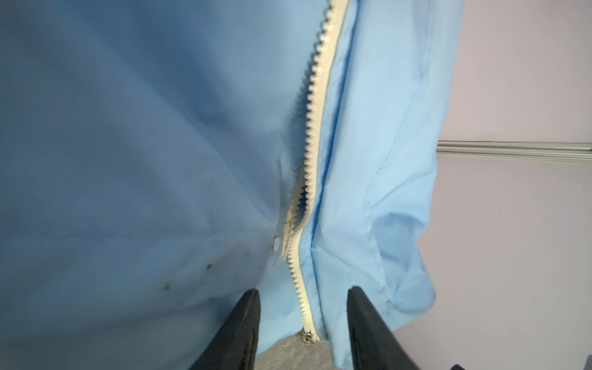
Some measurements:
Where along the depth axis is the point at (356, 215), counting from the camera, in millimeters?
Around 133 mm
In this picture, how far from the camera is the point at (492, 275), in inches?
Around 20.4 in
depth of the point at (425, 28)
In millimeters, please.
Around 89 mm
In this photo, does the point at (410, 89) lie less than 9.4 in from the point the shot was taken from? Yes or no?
Yes
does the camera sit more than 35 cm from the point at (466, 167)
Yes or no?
Yes
